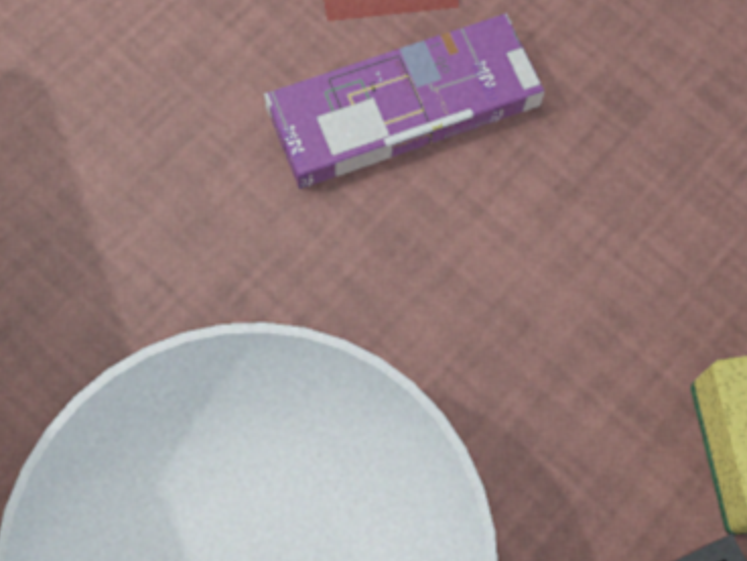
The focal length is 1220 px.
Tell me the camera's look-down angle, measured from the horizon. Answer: 71°
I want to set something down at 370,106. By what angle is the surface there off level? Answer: 0°
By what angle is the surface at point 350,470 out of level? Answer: 32°
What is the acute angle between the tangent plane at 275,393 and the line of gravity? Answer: 44°
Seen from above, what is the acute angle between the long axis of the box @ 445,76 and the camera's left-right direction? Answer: 21°
